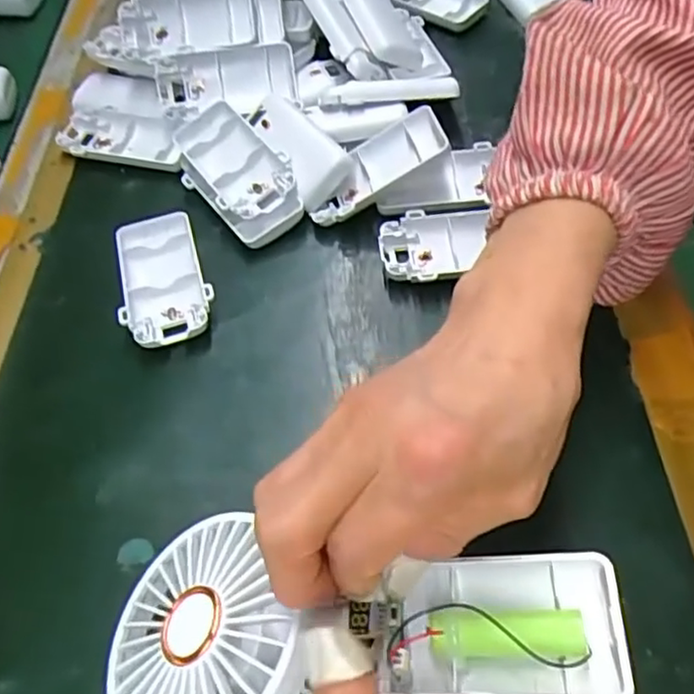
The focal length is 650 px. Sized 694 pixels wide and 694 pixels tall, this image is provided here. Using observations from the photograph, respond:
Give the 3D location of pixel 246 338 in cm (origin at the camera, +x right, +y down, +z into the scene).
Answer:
(-5.6, -0.5, 37.0)

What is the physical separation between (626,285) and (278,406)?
0.179 metres

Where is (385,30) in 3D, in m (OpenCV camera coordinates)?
(0.029, -0.239, 0.492)

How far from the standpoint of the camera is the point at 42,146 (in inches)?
18.59

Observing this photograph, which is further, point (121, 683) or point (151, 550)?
point (151, 550)

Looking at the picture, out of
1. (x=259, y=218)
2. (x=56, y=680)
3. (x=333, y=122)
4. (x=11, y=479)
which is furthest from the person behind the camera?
(x=333, y=122)

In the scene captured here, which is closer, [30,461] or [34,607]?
[34,607]

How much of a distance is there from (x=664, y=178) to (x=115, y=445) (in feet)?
0.911

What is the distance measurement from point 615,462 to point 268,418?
0.575 feet

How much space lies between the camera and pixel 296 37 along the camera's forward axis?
0.485m

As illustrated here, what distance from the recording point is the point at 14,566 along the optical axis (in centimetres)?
30.2

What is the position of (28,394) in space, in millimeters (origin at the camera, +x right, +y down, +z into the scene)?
(-173, 26, 356)

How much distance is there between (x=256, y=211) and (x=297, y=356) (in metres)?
0.108

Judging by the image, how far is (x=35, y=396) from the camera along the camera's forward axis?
0.355m

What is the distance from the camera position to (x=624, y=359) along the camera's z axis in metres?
0.347

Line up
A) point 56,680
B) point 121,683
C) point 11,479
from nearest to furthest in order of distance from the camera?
point 121,683 → point 56,680 → point 11,479

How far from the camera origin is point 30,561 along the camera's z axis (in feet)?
0.995

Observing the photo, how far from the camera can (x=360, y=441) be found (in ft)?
0.630

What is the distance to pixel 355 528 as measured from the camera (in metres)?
0.193

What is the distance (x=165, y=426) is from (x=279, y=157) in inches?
7.15

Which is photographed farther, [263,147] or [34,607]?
[263,147]

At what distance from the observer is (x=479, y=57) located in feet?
1.645

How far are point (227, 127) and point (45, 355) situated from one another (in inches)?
7.40
